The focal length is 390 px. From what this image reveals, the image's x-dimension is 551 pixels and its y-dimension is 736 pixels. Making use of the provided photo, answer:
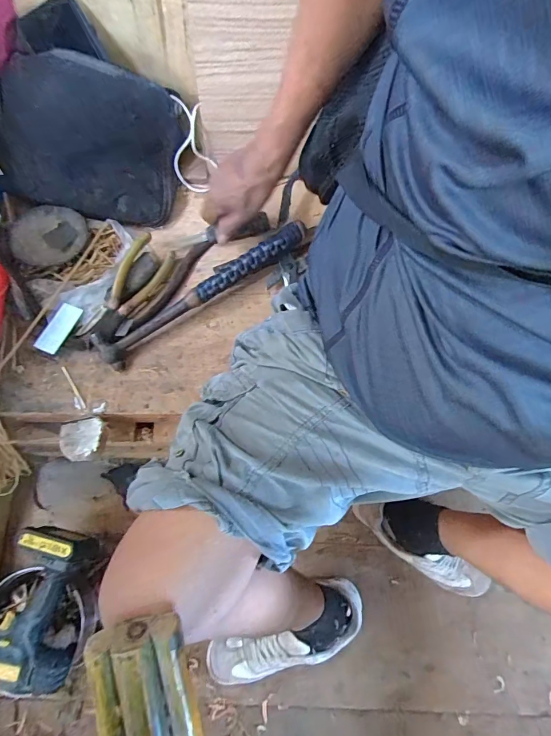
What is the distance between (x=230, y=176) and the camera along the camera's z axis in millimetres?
433

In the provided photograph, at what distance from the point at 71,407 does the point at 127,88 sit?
0.398m

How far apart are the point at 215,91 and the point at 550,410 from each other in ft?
1.744

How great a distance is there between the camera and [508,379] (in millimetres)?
209

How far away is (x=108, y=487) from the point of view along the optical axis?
724 mm

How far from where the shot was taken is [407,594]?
0.681 m

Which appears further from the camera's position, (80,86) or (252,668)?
(252,668)

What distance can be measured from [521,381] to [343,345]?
0.445ft

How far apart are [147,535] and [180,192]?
0.478 metres

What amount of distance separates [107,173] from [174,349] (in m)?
0.255

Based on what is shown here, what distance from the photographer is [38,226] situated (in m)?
0.518

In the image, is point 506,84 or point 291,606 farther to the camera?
point 291,606

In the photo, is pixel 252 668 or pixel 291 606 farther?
pixel 252 668

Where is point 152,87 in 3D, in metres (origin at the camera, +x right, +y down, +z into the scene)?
(-0.155, -0.355, 0.488)

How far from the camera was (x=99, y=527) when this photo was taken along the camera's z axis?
696 mm

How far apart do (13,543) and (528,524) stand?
2.562 ft

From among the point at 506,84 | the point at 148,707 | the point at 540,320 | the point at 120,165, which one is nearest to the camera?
the point at 506,84

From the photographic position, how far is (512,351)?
213 millimetres

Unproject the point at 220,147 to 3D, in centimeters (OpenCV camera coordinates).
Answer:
(-7.8, -31.6, 55.4)

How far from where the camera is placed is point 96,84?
46.0 cm

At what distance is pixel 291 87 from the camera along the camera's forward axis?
35.8cm

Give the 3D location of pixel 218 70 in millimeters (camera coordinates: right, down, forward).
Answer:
(-71, -371, 482)

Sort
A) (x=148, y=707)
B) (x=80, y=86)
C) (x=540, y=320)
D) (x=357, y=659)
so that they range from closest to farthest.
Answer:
(x=540, y=320), (x=148, y=707), (x=80, y=86), (x=357, y=659)
